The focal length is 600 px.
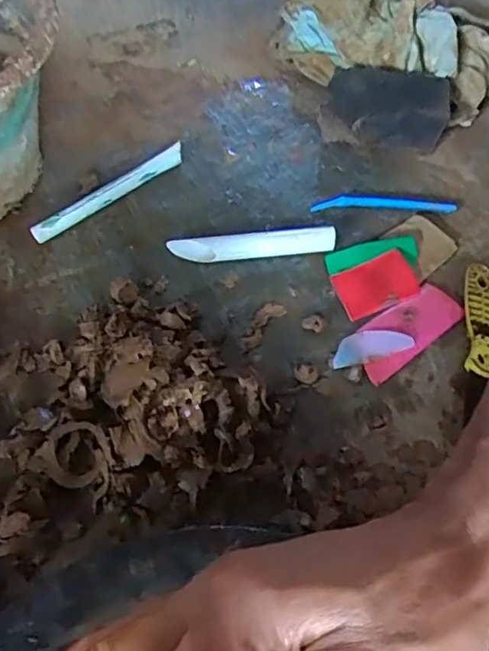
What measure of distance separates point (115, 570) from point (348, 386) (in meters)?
0.241

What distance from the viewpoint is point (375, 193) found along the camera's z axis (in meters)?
0.600

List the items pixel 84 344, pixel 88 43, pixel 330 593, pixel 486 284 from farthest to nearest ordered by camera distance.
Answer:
1. pixel 88 43
2. pixel 486 284
3. pixel 84 344
4. pixel 330 593

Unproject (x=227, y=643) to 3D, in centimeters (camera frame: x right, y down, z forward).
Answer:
(-0.5, 10.0, 18.8)

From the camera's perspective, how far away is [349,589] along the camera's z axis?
0.603ft

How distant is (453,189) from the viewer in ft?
1.983

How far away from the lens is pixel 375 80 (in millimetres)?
631

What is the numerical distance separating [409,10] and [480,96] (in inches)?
4.78

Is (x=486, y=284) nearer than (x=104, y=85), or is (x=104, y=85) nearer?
(x=486, y=284)

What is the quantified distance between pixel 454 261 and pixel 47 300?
0.370 m

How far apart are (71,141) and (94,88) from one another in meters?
0.089

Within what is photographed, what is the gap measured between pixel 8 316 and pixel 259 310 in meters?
0.216

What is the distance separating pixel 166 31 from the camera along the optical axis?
727 millimetres

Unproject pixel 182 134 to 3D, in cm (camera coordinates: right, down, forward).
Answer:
(-6.5, -20.0, 62.5)

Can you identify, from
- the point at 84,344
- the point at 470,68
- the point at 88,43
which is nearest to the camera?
the point at 84,344

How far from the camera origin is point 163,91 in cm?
66.7

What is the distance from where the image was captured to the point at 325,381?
0.486 meters

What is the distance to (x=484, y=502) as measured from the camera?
8.68 inches

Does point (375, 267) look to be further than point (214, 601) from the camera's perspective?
Yes

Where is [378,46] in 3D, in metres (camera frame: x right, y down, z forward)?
(0.141, -0.296, 0.644)

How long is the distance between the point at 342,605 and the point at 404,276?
1.319 feet

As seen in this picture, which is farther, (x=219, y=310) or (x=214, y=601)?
(x=219, y=310)

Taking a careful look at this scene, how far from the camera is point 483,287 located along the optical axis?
1.757 ft
